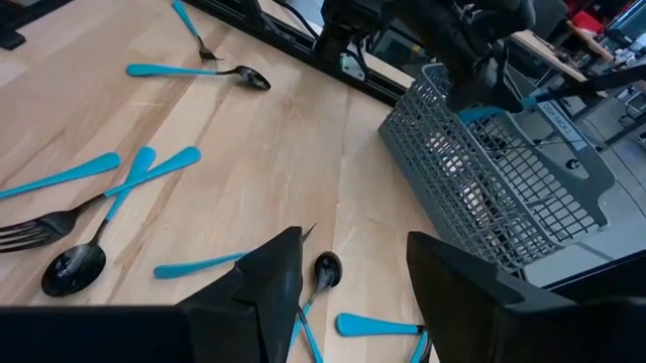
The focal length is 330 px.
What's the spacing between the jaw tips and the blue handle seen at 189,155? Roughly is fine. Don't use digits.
twelve inches
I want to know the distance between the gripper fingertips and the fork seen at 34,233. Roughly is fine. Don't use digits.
eleven inches
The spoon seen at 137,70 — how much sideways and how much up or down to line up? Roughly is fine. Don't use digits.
left ten inches; up two inches
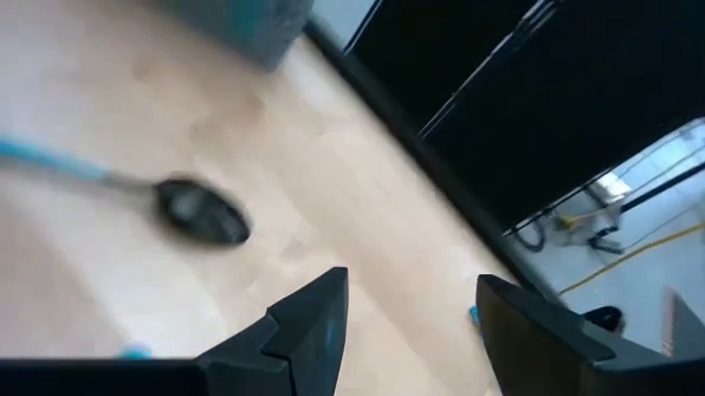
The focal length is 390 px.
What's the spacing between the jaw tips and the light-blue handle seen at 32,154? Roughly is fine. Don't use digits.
ten inches
